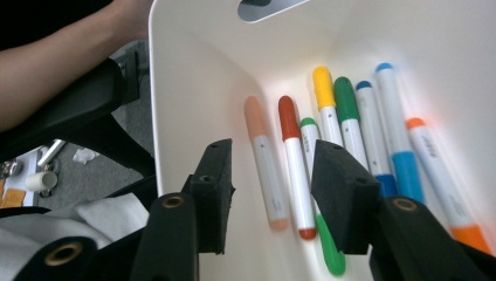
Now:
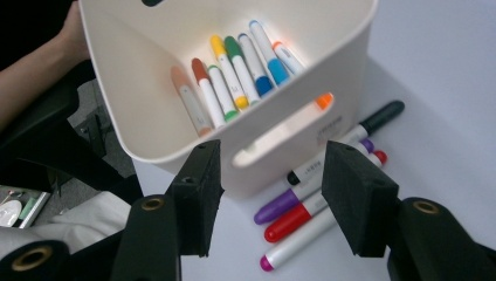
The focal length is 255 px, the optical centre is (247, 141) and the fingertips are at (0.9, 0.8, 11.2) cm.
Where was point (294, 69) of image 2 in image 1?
[438, 185]
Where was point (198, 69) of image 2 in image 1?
[287, 116]
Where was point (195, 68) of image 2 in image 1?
[284, 113]
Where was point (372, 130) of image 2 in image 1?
out of view
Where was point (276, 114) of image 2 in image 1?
out of view
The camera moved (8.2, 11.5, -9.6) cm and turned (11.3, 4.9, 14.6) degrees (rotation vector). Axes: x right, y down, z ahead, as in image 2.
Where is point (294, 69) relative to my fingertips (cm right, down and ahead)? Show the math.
Match in image 1: (438, 185)
Lens distortion: small
Corrected for the turn = (438, 185) rotated by (-11.3, -4.9, -14.6) degrees = (423, 187)
Shift in x = 423 − 294 = 129 px
Pixels from centre = 423 − 247 = 176 px
Depth = (focal length × move right − pixels from centre × move ahead) ÷ shift = (255 × 8.2 − 176 × (-9.6)) ÷ 129 = (2091 − (-1689.6)) ÷ 129 = 3780.6 ÷ 129 = 29.3 cm
Right of the camera = (x − centre x) × depth ÷ focal length = (294 − 247) × 29.3 ÷ 255 = 5.4 cm
Down from the camera = (y − centre y) × depth ÷ focal length = (69 − 141) × 29.3 ÷ 255 = -8.3 cm
Offset = (right, down, depth) − fingertips = (5.4, -8.3, 29.3) − (0.9, 0.8, 11.2) = (4.5, -9.1, 18.1) cm
Between the fingers? no
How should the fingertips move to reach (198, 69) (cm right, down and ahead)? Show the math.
Match in image 1: (287, 116)
Lens distortion: small
Corrected for the turn = (287, 116) rotated by (-11.3, -4.9, -14.6) degrees = (264, 160)
Shift in y = 160 − 69 = 91 px
Pixels from centre = 160 − 141 = 19 px
Depth = (focal length × move down − pixels from centre × move ahead) ÷ shift = (255 × 11.5 − 19 × (-9.6)) ÷ 91 = (2932.5 − (-182.4)) ÷ 91 = 3114.9 ÷ 91 = 34.2 cm
Right of the camera = (x − centre x) × depth ÷ focal length = (198 − 247) × 34.2 ÷ 255 = -6.6 cm
Down from the camera = (y − centre y) × depth ÷ focal length = (69 − 141) × 34.2 ÷ 255 = -9.7 cm
Offset = (right, down, depth) − fingertips = (-6.6, -9.7, 34.2) − (0.9, 0.8, 11.2) = (-7.5, -10.5, 23.0) cm
Between the fingers? no
